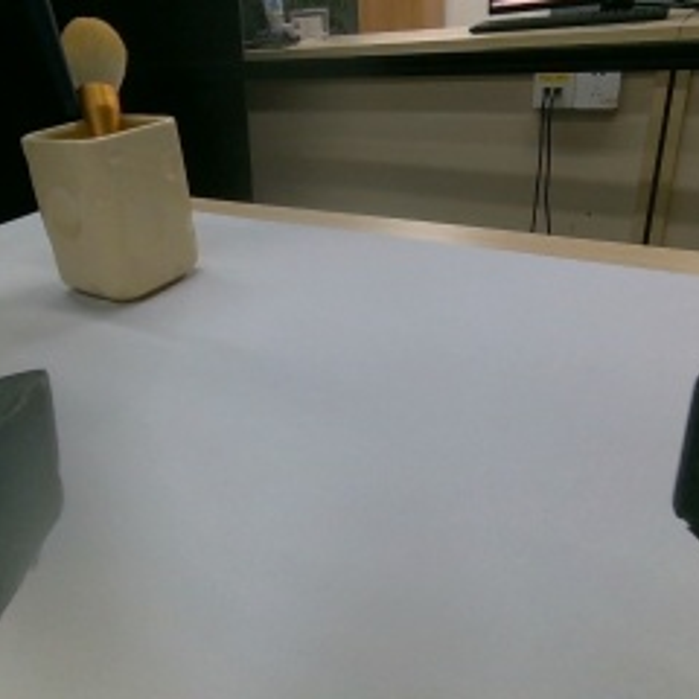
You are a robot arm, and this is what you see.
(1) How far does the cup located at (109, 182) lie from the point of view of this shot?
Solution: 38.5 cm
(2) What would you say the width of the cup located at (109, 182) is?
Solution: 9.6 cm
